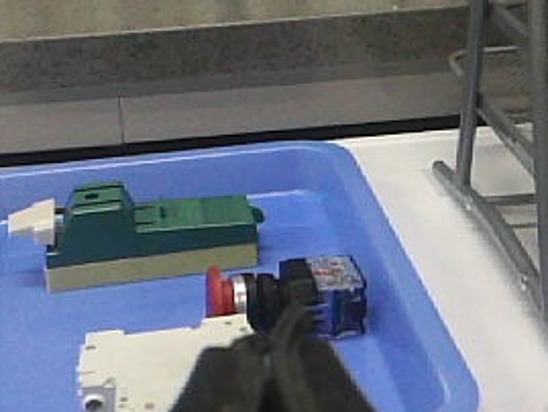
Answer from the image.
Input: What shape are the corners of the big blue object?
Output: Rounded
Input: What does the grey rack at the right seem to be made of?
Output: Metal
Input: Okay, the white block located at (137,382) versus pixel (221,231): which one's closer to the camera? Reply in plain English.
Output: In the comparison between the white block located at (137,382) and pixel (221,231), the closer to the camera is the white block located at (137,382).
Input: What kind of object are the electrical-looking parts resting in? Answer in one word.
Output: Tray
